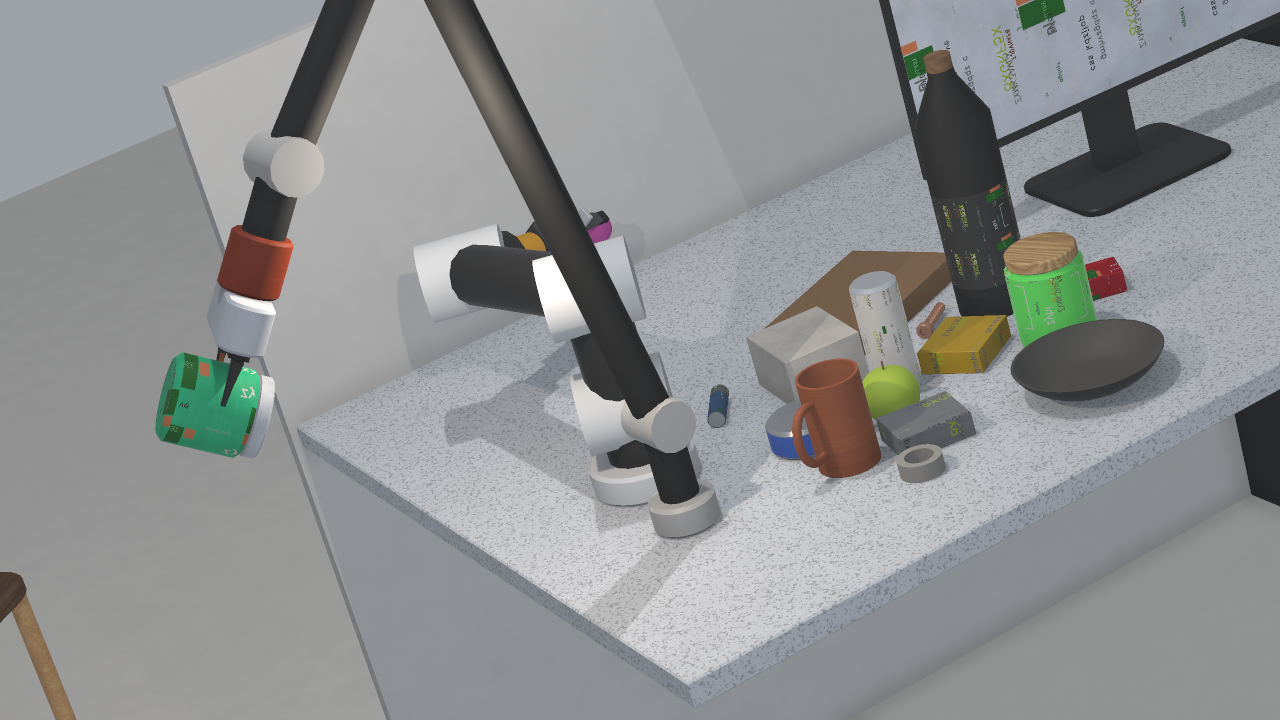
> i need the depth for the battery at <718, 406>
The distance from the camera to the battery at <718, 406> comes out to 11.1 ft.
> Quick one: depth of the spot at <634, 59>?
The distance from the camera to the spot at <634, 59> is 12.5 ft.
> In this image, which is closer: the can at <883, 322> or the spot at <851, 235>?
Between the can at <883, 322> and the spot at <851, 235>, the lens is nearest to the can at <883, 322>.
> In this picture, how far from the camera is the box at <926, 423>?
The camera sees the box at <926, 423> at a depth of 10.4 ft.
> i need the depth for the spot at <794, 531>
The distance from the camera to the spot at <794, 531> is 10.2 ft.
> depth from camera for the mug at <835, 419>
Looking through the camera, the mug at <835, 419> is about 10.3 ft away.
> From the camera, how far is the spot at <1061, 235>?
From the look of it, the spot at <1061, 235> is 10.9 ft from the camera.
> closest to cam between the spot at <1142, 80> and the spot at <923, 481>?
Of the two, the spot at <1142, 80> and the spot at <923, 481>, the one nearest the camera is the spot at <923, 481>.
